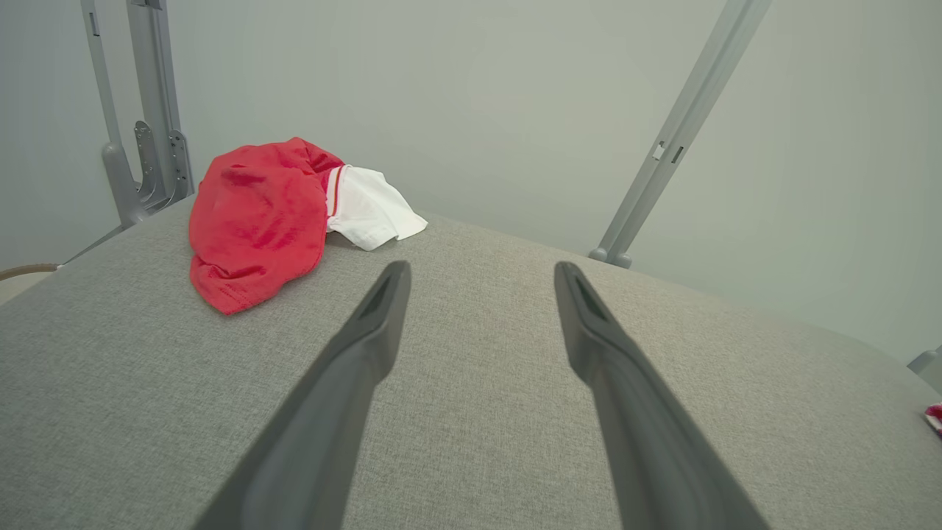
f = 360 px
Ignore everything else; how wide is the red cloth at pixel (260, 207)?
Answer:
12.4 centimetres
Tell which is farther away: the garment at pixel (371, 216) or the red cloth at pixel (260, 207).
Answer:
the garment
